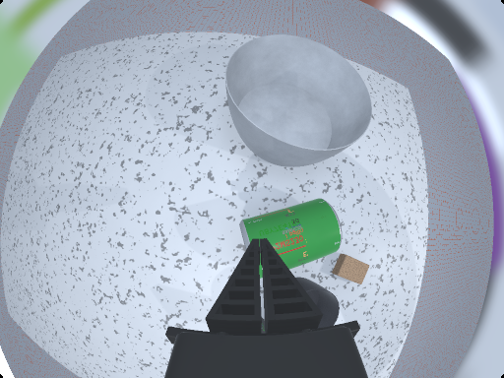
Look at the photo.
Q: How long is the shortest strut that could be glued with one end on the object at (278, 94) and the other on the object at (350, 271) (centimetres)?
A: 14.0 centimeters
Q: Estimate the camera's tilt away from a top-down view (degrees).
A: 12 degrees
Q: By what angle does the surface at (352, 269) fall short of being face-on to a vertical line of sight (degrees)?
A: 0 degrees
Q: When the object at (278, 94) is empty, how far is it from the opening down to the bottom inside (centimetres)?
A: 10.0 centimeters
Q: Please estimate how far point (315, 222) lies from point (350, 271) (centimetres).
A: 12.3 centimeters
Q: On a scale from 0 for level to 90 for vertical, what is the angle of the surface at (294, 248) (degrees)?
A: 13 degrees
